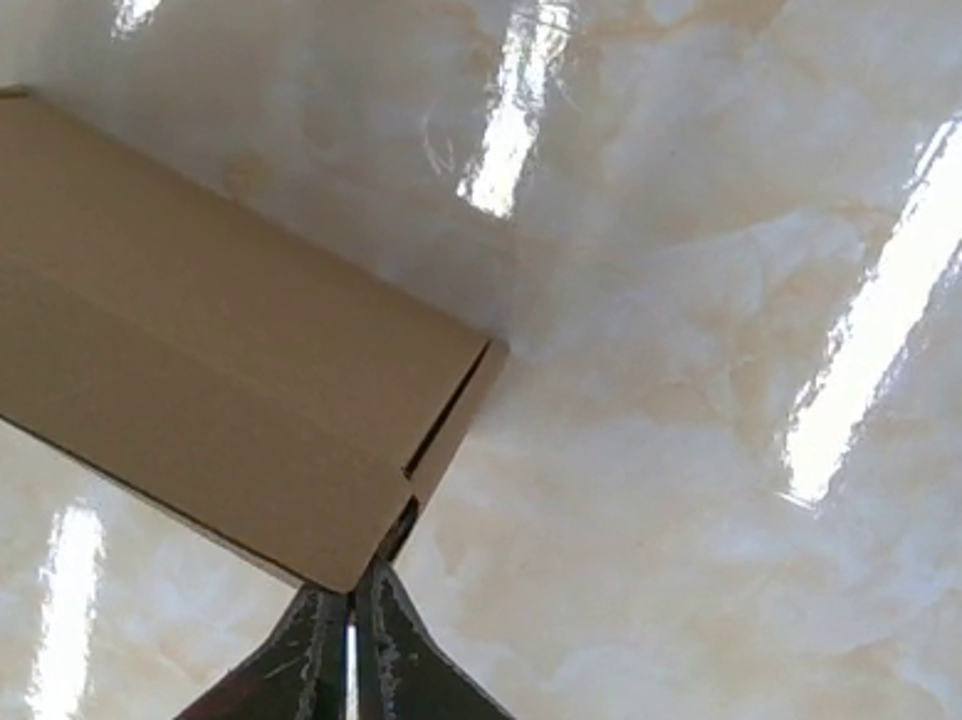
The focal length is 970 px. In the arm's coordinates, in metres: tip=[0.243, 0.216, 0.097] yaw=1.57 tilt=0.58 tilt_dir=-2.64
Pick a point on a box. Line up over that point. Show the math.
Box: pixel (270, 392)
Spot straight below the gripper: (469, 405)
Error right in the image ≈ -0.015 m
Error up in the image ≈ 0.027 m
Image right, in the arm's axes = (cos(yaw), sin(yaw)) = (cos(1.57), sin(1.57)) = (0.001, 1.000)
Image up, in the arm's axes = (-sin(yaw), cos(yaw)) = (-1.000, 0.001)
Move = error right * image right + error up * image up = -0.015 * (0.001, 1.000) + 0.027 * (-1.000, 0.001) = (-0.027, -0.015) m
Target = tip + move = (0.243, 0.216) + (-0.027, -0.015) = (0.216, 0.201) m
Length of the move = sqrt((-0.027)^2 + (-0.015)^2) = 0.031 m
Already lined up (within 0.02 m)? 0.031 >= 0.02, so no
